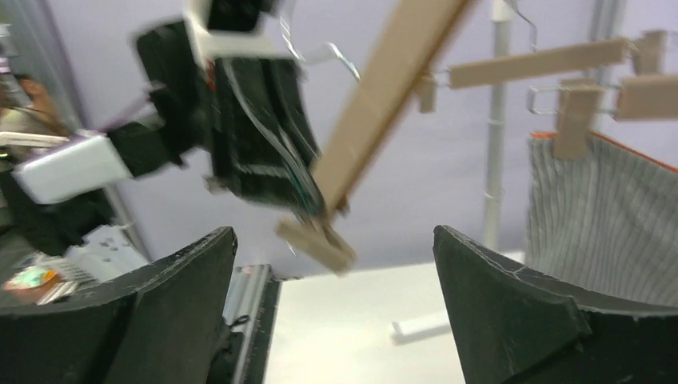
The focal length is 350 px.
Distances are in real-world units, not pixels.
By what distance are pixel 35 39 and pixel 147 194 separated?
343 millimetres

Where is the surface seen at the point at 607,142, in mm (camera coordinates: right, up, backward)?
(188, 36, -238)

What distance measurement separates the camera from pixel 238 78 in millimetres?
226

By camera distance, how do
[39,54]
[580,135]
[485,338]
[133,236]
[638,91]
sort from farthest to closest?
[133,236], [39,54], [580,135], [638,91], [485,338]

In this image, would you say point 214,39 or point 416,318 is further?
point 416,318

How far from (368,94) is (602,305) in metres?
0.126

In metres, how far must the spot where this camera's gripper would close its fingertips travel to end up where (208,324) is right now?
0.060

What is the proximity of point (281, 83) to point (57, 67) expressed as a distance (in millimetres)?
661

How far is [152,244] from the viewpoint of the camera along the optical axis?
33.65 inches

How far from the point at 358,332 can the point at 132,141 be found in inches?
20.03

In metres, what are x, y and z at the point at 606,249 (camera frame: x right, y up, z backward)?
(0.214, -0.045, -0.273)

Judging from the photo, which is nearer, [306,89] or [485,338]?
[485,338]

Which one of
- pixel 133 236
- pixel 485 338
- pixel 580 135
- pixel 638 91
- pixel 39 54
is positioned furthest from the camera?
pixel 133 236

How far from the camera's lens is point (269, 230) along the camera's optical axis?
2.744 ft

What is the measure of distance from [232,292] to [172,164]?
0.541m

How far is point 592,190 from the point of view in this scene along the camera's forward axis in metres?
0.260

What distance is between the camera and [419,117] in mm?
704

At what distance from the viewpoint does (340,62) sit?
25.82 inches

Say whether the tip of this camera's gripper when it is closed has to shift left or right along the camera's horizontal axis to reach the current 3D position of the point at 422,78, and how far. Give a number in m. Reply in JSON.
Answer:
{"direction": "right", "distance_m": 0.038}

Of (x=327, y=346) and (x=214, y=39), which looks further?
(x=327, y=346)

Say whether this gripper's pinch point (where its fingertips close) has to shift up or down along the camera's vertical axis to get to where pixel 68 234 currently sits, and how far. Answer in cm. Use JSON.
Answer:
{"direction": "down", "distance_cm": 3.6}

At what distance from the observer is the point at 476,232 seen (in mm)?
833

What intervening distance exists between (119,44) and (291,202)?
62.8cm

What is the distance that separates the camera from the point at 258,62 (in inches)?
9.20

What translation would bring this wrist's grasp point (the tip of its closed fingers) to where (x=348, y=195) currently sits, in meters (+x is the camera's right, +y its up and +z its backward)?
(0.008, 0.015, -0.051)

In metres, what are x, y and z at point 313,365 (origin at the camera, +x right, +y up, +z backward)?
(-0.043, -0.303, -0.606)

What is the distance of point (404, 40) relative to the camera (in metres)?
0.144
